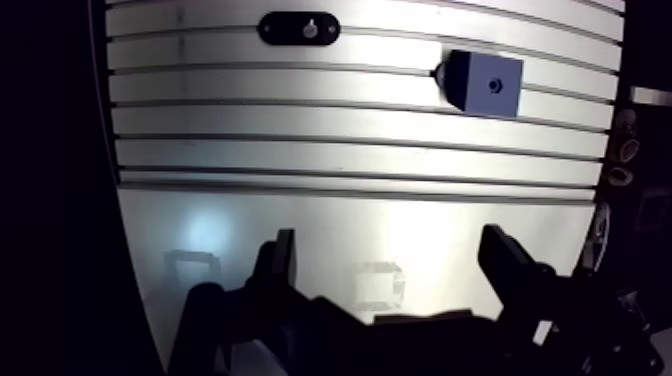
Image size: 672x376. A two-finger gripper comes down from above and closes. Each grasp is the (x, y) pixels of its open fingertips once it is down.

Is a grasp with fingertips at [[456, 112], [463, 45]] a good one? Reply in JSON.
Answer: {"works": true}

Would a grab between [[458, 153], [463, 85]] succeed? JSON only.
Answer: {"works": false, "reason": "finger_hits_object"}

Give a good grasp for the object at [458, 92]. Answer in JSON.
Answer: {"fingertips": [[473, 115], [481, 47]]}

